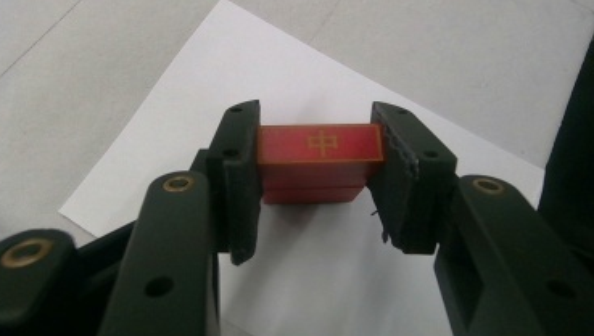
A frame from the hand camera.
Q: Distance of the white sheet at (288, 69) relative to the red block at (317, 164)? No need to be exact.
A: Roughly 6 cm.
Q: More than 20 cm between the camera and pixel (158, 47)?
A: No.
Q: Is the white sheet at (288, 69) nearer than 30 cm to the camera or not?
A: Yes.
